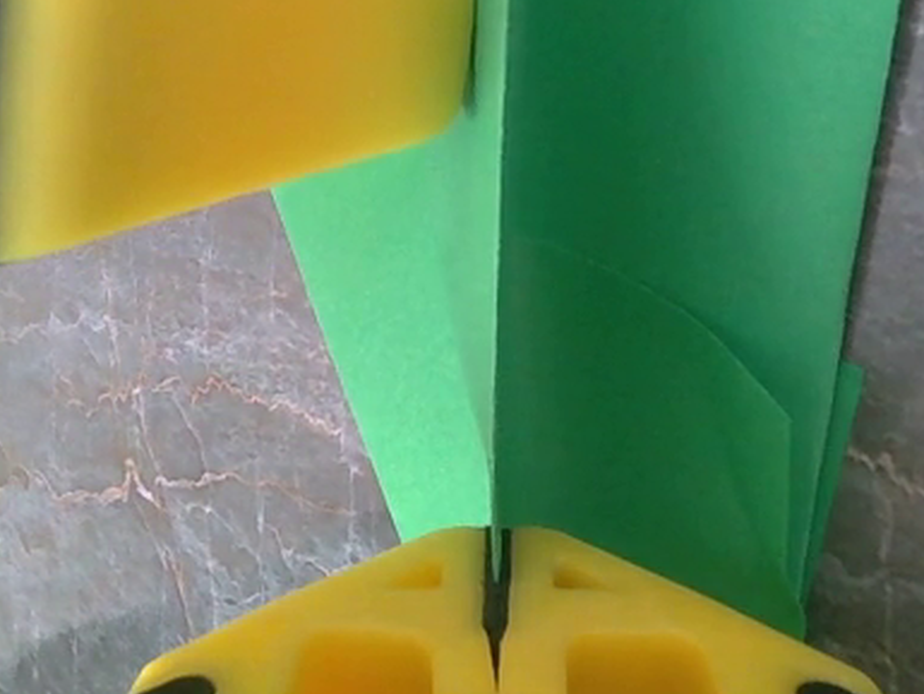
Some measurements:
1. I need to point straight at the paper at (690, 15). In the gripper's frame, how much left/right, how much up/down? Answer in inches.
Go 0.7 inches right and 2.0 inches up.
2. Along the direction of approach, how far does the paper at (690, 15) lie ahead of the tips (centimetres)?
Roughly 2.0 centimetres ahead of the tips.
